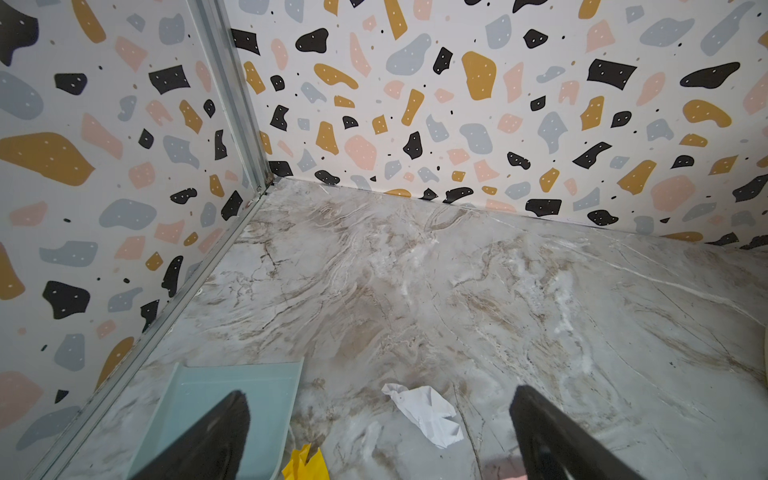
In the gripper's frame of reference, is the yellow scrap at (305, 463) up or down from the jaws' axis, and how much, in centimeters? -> Down 15.7 cm
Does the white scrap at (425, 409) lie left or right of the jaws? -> Right
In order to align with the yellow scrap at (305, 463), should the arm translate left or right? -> Left
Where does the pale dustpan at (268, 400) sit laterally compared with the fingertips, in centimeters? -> Left 10.6 cm
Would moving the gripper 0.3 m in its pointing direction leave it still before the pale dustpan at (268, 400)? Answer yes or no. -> No
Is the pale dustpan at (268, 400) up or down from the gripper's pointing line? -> Down
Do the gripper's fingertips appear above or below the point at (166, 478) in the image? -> Above
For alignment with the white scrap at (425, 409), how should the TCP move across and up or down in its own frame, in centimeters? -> Right 4.5 cm; down 14.7 cm
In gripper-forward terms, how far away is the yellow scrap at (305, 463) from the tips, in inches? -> 2.6 in
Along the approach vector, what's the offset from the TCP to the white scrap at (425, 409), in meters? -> 0.103 m
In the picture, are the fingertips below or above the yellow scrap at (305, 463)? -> Above
